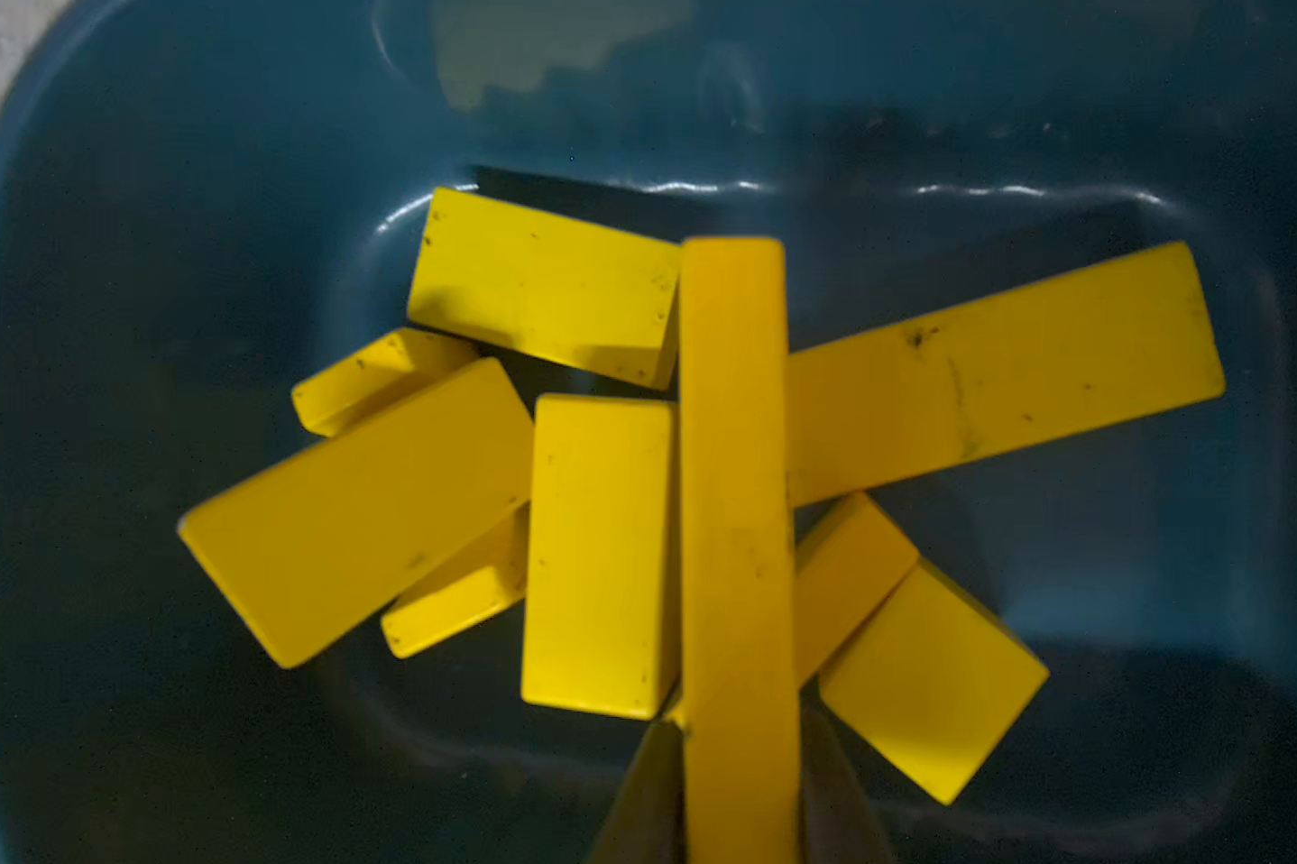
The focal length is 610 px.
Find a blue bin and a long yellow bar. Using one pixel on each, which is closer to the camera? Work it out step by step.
Blue bin: at (987, 92), depth ≈ 11.1 cm
Long yellow bar: at (740, 686), depth ≈ 7.8 cm
Depths: 7.8 < 11.1
Closer: long yellow bar
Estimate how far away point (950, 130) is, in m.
0.122
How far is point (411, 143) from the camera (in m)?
0.135
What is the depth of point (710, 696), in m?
0.078
